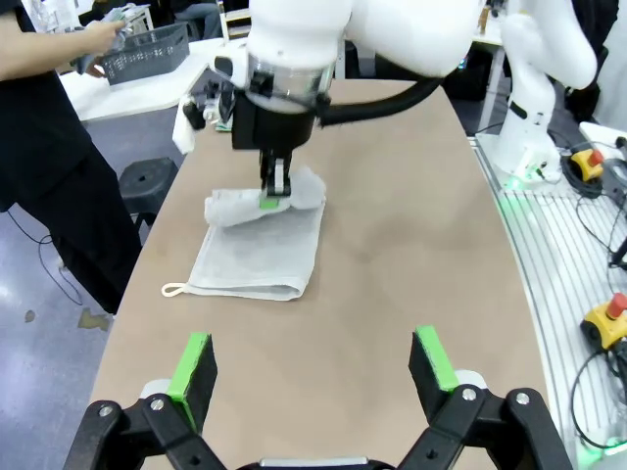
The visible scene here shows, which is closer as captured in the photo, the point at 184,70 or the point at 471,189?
the point at 471,189

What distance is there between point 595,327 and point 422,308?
391 millimetres

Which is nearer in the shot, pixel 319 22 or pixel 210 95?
pixel 319 22

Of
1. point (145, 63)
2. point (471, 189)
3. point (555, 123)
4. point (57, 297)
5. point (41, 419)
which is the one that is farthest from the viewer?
point (555, 123)

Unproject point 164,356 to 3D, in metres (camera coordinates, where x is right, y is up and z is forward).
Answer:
(-0.194, -0.151, 0.422)

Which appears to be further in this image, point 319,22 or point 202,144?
point 202,144

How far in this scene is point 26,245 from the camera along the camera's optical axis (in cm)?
180.9

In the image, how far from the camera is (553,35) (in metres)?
0.490

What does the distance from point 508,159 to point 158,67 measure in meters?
1.139

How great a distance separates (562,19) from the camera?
17.65 inches

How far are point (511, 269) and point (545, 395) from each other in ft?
0.653

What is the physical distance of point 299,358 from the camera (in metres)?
0.418

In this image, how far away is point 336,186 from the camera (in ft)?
2.012

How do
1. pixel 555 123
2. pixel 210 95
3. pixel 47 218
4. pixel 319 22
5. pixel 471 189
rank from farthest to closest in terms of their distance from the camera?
1. pixel 555 123
2. pixel 47 218
3. pixel 471 189
4. pixel 210 95
5. pixel 319 22

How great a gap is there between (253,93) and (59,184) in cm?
64.8

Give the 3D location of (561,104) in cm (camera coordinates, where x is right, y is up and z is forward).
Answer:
(235.4, 129.6, 259.1)

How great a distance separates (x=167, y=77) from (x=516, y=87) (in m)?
1.050

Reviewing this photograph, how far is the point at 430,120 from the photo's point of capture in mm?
749

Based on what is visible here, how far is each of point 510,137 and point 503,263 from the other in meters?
0.442

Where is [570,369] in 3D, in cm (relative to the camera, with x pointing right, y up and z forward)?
(47.0, -23.3, 49.5)

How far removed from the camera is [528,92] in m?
0.645

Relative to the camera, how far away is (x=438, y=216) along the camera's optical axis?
55.8 cm

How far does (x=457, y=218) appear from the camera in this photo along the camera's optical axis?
55.2 cm
